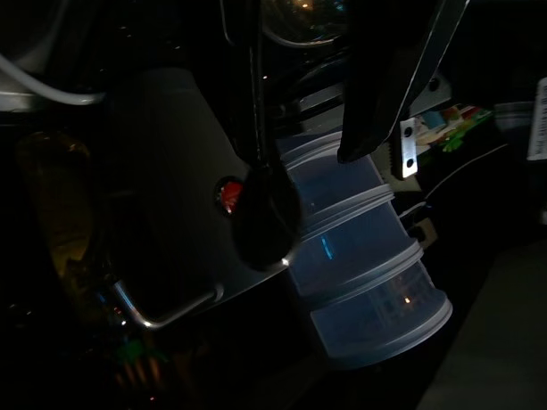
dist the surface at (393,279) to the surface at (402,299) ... 3.4 centimetres
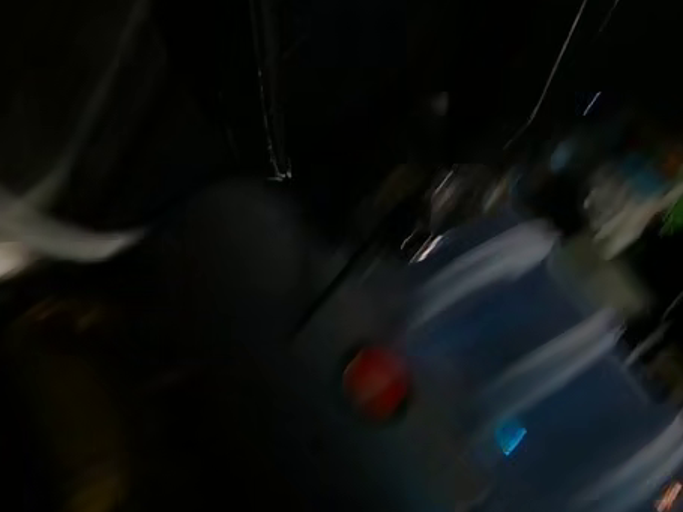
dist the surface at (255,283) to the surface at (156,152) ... 9.9 centimetres
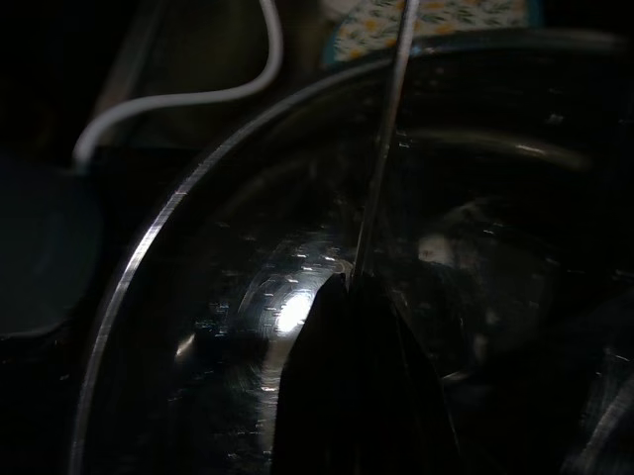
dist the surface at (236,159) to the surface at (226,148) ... 0.6 centimetres
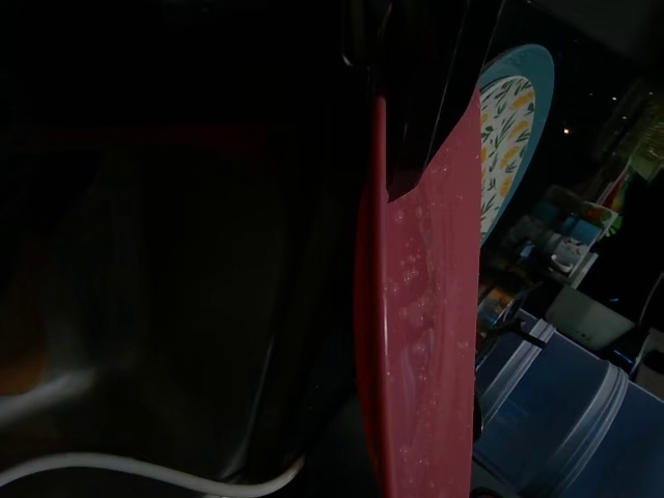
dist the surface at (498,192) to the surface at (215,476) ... 37.2 centimetres
